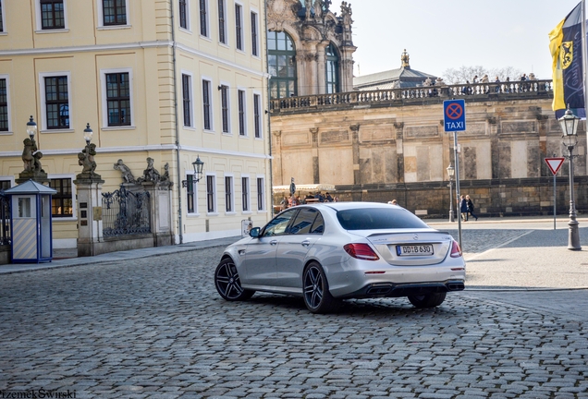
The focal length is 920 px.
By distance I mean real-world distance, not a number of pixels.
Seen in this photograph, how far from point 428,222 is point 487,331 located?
4649 centimetres

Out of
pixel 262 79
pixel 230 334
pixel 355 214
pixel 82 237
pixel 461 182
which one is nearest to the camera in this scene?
pixel 230 334

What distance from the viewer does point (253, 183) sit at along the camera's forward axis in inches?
1800

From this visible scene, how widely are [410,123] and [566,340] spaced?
52668mm

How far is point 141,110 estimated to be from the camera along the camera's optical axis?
37.4m

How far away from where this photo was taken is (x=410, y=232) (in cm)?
1197

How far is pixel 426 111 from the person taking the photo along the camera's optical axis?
6141 centimetres

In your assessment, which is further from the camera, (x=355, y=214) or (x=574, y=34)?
(x=574, y=34)

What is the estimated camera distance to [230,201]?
43.2 metres

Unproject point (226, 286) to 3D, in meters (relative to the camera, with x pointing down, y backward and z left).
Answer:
(1.37, -14.50, 1.07)

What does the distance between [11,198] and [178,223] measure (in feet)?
36.9

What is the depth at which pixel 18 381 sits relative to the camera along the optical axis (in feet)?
26.0

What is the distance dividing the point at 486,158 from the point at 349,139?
30.1ft

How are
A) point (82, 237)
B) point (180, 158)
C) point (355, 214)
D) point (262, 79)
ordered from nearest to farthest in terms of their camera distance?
point (355, 214) → point (82, 237) → point (180, 158) → point (262, 79)

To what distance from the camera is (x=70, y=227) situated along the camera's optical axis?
37375 mm

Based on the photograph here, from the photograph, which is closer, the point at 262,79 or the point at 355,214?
the point at 355,214

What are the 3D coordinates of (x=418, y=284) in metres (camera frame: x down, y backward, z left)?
(1.08, -11.72, -1.58)

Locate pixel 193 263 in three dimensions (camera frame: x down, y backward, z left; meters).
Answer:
(1.72, -24.80, 2.69)

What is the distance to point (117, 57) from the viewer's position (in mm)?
37625

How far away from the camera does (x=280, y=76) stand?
7350 centimetres

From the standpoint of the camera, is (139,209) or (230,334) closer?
(230,334)

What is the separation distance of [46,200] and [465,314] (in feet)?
60.0

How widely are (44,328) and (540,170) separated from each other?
52.1 meters
